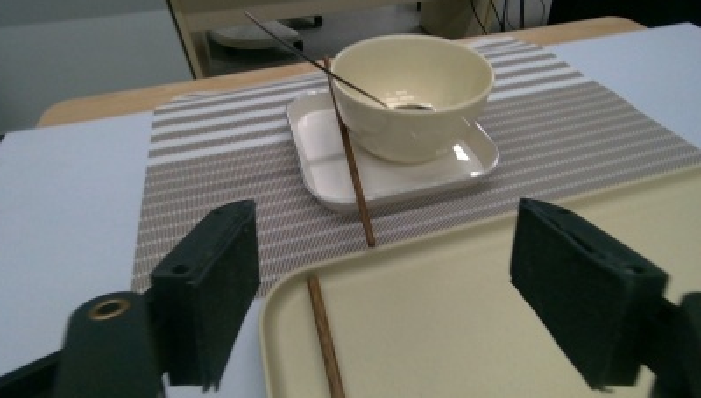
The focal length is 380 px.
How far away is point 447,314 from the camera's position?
0.704ft

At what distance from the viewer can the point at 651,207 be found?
10.59 inches

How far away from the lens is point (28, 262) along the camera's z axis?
9.81 inches

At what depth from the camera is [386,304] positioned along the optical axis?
0.721 ft

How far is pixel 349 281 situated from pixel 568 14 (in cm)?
146.4

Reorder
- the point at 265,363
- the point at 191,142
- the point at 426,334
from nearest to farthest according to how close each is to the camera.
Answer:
the point at 265,363, the point at 426,334, the point at 191,142

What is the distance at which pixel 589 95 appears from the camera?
15.04 inches

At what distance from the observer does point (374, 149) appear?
28.8 cm

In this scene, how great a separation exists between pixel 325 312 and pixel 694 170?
0.951 feet

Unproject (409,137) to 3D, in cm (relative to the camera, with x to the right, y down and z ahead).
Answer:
(4.0, -4.2, 26.1)

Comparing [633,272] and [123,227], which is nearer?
[633,272]

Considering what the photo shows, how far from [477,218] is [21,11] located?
1437mm

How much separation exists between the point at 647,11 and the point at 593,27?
0.917 m

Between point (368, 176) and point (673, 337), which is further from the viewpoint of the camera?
point (368, 176)

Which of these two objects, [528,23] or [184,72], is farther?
[528,23]

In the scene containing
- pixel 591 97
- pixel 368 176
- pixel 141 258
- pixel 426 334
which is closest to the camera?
pixel 426 334

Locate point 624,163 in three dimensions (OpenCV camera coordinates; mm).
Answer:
(221, -28, 307)

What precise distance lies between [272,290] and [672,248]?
0.252 meters

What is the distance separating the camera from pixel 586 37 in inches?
20.67

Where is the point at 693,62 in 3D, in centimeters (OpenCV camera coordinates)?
(38.2, -15.2, 42.7)

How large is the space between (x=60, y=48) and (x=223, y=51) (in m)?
0.767

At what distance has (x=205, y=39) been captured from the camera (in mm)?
1727

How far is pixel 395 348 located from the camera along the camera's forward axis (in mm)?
201
